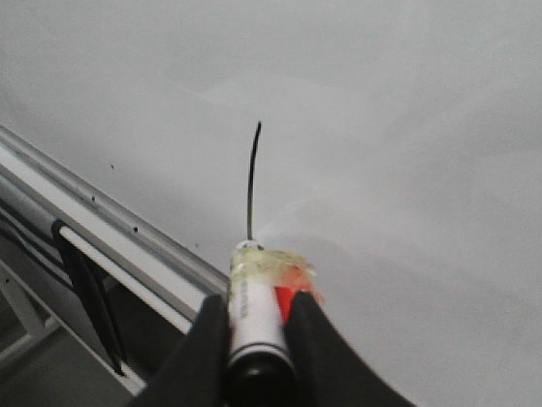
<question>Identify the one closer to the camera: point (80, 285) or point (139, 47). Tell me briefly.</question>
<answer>Point (139, 47), by the look of it.</answer>
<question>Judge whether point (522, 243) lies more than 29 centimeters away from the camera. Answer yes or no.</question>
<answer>no</answer>
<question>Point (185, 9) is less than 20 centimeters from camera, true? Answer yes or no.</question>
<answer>yes</answer>
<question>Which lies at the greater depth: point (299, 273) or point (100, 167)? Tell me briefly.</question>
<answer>I'd go with point (100, 167).</answer>
